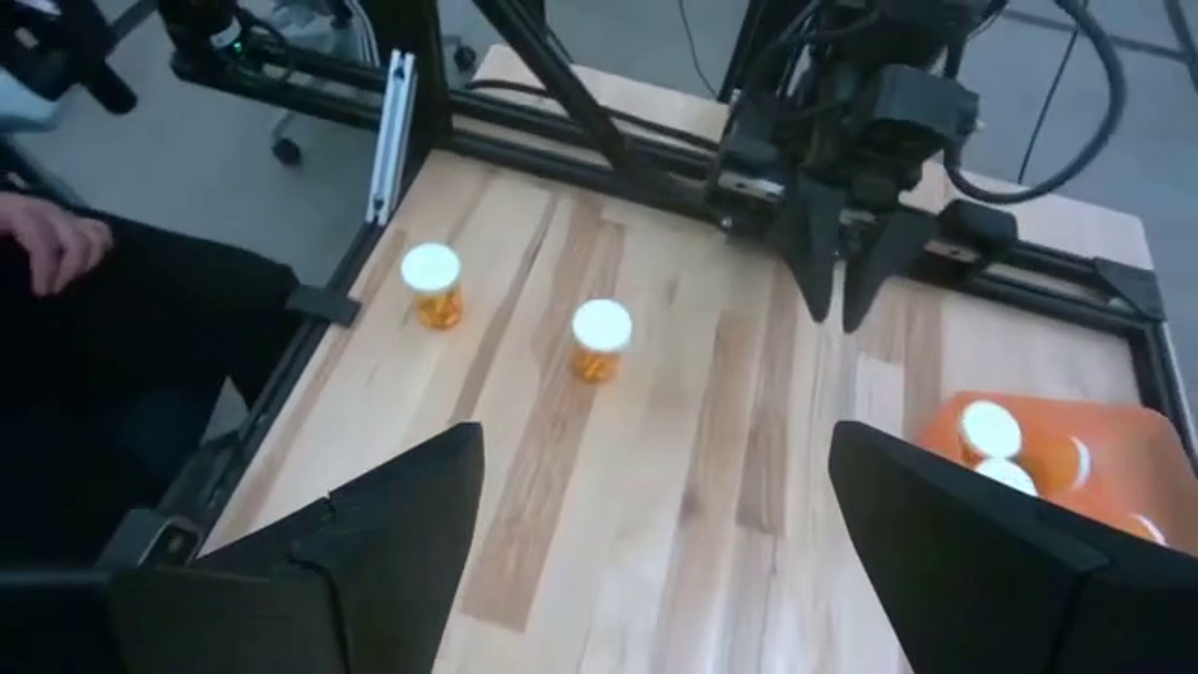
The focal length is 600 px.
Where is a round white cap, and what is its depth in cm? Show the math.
Pixel: (431, 268)
Endpoints: (401, 268), (459, 268)
Apparent span = 459 - 401 = 58 px
Real span ≈ 4.5 cm
Depth = focal length × real span / apparent span = 600 × 4.5 / 58 = 46.6 cm
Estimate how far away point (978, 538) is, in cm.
6.8
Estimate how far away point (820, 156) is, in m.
0.368
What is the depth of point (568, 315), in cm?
54.4
